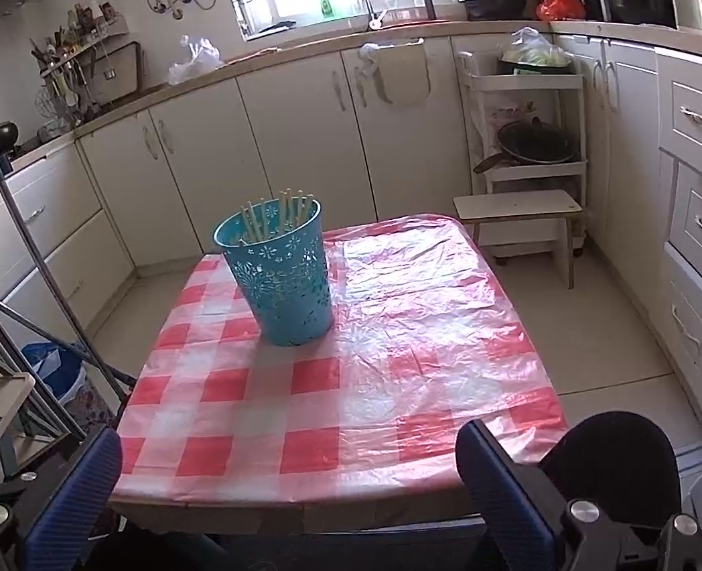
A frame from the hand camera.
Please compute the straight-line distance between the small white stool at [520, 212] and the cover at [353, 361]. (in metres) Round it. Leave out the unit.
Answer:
0.83
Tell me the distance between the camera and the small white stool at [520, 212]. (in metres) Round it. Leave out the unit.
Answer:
1.09
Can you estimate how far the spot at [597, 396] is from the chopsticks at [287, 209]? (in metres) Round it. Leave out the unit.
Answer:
0.83
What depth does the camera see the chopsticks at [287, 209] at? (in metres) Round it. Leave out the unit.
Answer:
0.53
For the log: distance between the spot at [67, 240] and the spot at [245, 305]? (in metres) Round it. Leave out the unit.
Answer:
1.16
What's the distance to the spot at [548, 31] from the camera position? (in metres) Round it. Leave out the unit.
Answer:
1.09
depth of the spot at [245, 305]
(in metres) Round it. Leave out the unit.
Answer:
0.62
